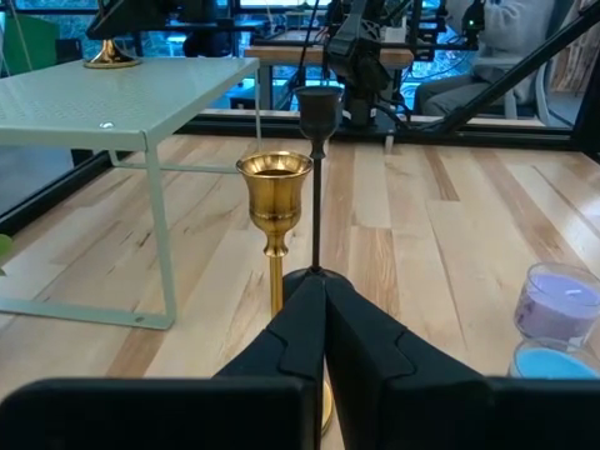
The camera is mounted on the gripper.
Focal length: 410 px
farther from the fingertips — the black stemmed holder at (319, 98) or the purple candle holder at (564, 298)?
The purple candle holder

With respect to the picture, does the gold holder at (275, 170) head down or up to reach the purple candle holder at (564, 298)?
Down

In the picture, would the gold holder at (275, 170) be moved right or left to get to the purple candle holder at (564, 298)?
Right

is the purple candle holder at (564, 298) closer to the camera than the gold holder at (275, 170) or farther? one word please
Farther

